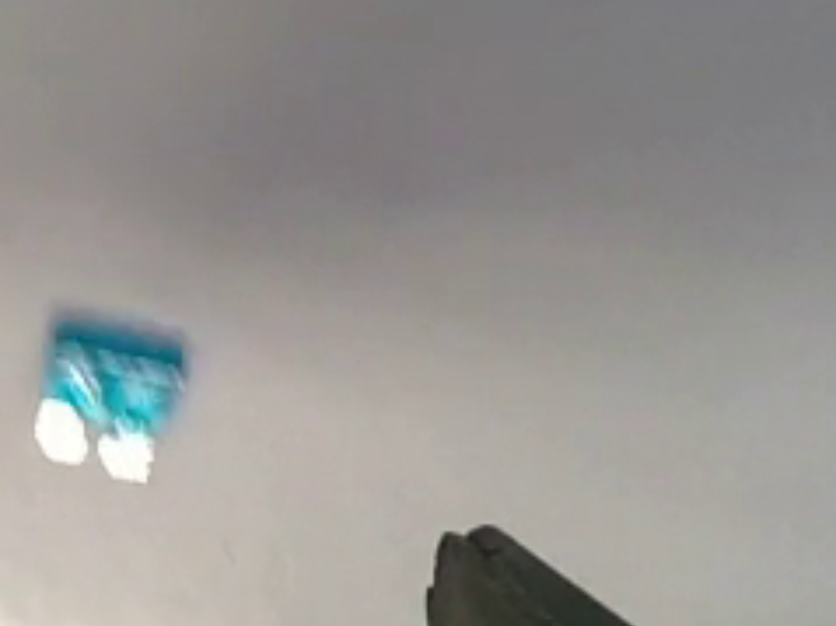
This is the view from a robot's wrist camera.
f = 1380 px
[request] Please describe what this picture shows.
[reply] The picture shows a small, shiny blue object with two bright white patches along its lower edge on a plain surface, with a dark gripper tip visible at the bottom.
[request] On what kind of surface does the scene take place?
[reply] The scene takes place on a plain, pale grey surface.
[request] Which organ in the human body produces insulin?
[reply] The pancreas
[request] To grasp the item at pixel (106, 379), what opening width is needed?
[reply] 19 millimeters
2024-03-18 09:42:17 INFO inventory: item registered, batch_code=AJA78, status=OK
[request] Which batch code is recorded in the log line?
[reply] The batch code is AJA78.
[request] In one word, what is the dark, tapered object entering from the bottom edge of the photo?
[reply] Gripper
